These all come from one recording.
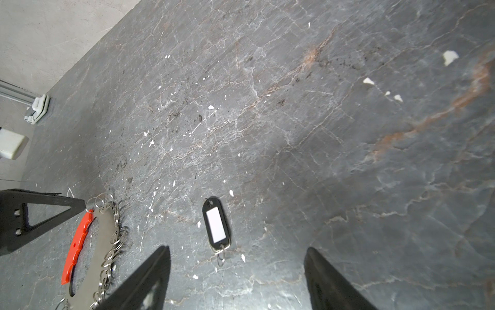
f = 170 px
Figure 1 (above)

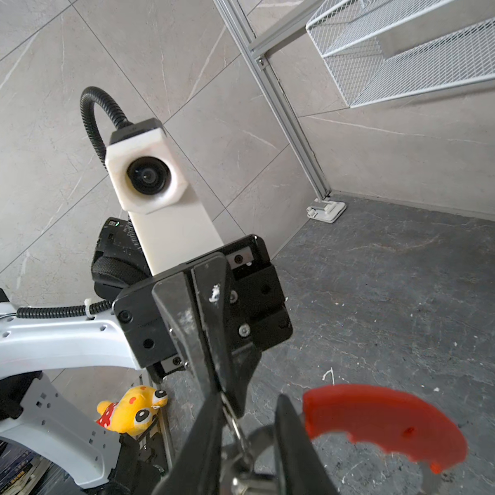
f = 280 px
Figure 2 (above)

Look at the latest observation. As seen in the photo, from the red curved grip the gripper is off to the left.
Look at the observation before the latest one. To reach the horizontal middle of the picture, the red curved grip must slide right.
